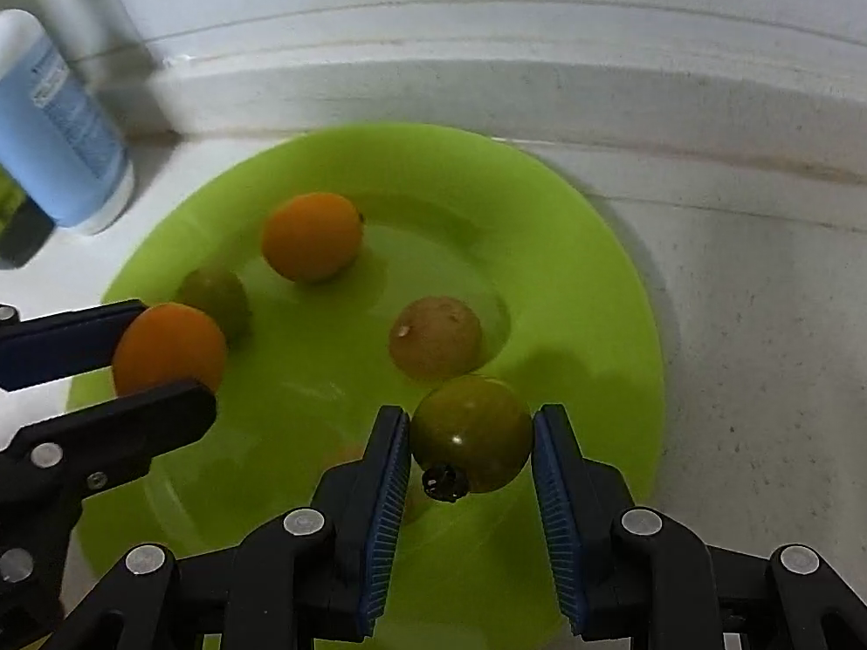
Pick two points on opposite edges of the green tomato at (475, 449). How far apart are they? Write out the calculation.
Actual size ≈ 2.6 cm
Endpoints: (455, 380), (488, 492)
Size in the image = √((488 - 455)² + (492 - 380)²) = 117 px
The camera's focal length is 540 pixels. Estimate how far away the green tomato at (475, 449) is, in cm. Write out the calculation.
Distance = focal length · actual size / size in the image = 540 · 2.6 / 117 = 12.0 cm
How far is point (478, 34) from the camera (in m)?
0.20
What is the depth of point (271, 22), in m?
0.22
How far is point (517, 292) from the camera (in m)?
0.18
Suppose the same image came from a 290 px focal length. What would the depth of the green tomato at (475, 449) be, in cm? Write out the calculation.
Distance = focal length · actual size / size in the image = 290 · 2.6 / 117 = 6.4 cm
